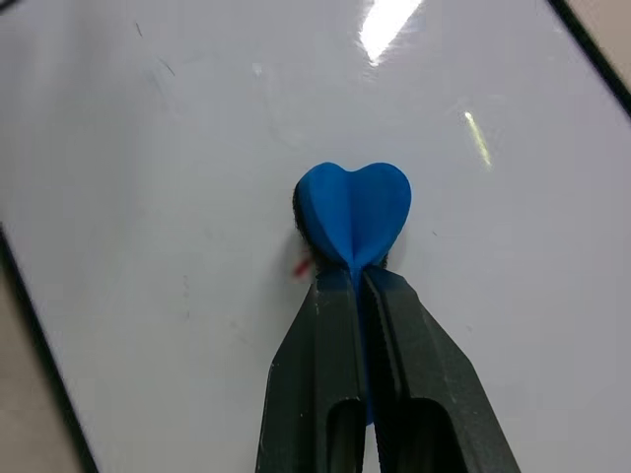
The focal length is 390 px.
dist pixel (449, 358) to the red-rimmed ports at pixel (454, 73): Not visible.
